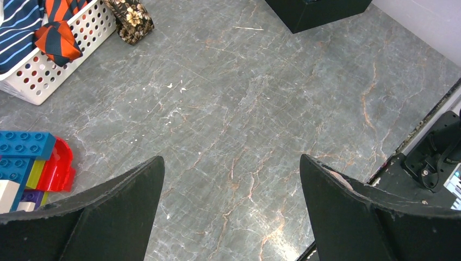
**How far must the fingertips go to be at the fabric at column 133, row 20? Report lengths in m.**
0.39 metres.

